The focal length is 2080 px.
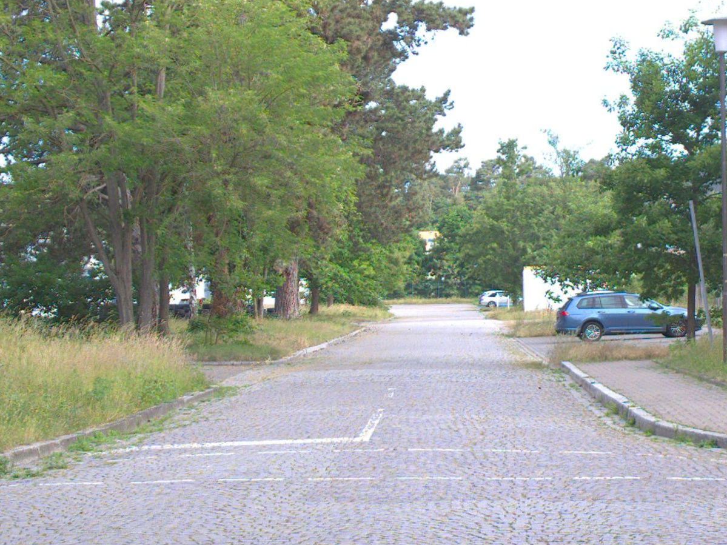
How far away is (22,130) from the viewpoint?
54.0 metres

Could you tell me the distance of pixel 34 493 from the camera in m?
15.6

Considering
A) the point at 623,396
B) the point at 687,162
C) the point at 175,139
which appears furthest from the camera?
the point at 175,139

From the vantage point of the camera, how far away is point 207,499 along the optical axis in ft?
48.5

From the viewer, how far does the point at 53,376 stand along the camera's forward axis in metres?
25.6

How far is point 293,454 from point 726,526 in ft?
21.9

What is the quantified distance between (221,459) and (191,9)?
32.4m

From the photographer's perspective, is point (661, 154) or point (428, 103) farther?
point (428, 103)

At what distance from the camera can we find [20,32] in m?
53.3

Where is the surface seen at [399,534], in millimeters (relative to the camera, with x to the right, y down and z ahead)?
(219, 1564, 12458)

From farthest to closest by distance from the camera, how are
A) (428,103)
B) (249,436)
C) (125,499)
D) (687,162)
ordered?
(428,103), (687,162), (249,436), (125,499)

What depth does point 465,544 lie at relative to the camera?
12.1 metres

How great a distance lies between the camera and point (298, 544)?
1202 centimetres

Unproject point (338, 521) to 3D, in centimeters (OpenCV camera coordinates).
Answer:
(-16, 159, 1334)

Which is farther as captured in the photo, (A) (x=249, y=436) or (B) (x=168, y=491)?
(A) (x=249, y=436)

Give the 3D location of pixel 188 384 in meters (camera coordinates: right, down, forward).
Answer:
(-2.54, 1.61, 30.19)

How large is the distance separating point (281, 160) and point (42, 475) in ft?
90.4

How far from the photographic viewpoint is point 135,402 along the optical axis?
25530 mm

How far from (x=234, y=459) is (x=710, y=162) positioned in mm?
24919

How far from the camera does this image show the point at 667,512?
543 inches

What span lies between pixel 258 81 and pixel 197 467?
31264 mm

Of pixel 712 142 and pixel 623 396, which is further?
pixel 712 142

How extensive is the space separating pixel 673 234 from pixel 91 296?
14.7 m
